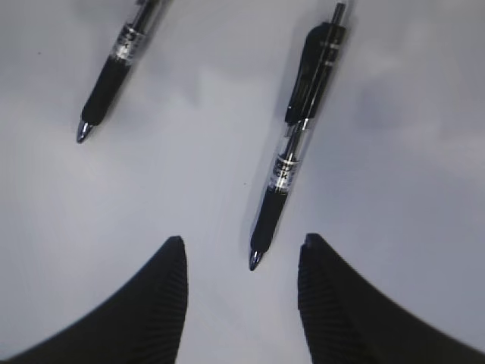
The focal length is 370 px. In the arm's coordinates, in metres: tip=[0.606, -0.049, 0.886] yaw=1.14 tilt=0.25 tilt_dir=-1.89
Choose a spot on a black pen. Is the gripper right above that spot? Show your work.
Black pen: at (323, 39)
Going straight down, the gripper lands at: (275, 151)
Gap right in the picture: about 0.018 m
Gap up in the picture: about 0.054 m
Picture right, in the arm's axes = (cos(yaw), sin(yaw)) = (cos(1.14), sin(1.14)) = (0.418, 0.909)
Picture up, in the arm's axes = (-sin(yaw), cos(yaw)) = (-0.909, 0.418)
Move = gap right * picture right + gap up * picture up = 0.018 * (0.418, 0.909) + 0.054 * (-0.909, 0.418) = (-0.042, 0.039) m
New position = tip + move = (0.606, -0.049) + (-0.042, 0.039) = (0.564, -0.010) m
Length of the move = sqrt((-0.042)^2 + 0.039^2) = 0.057 m
Lined up (within 0.02 m)? 0.057 >= 0.02, so no
